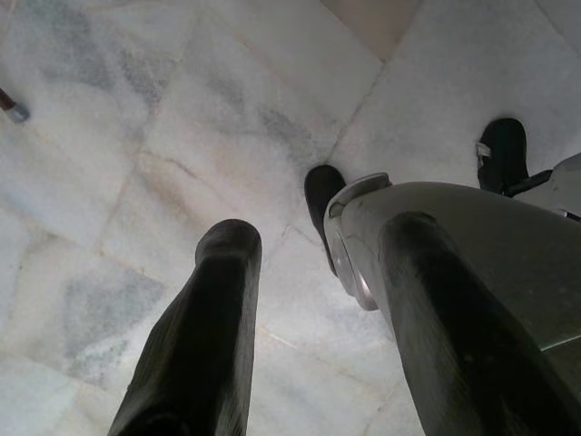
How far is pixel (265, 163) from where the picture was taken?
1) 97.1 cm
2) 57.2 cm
2
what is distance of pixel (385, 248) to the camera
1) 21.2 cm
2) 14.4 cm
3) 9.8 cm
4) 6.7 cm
3
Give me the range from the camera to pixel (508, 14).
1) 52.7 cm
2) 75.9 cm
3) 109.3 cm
1
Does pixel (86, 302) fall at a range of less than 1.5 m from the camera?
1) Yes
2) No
1
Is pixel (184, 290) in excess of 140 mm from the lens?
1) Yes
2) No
2
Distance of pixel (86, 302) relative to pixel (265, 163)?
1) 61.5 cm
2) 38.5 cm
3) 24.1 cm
2
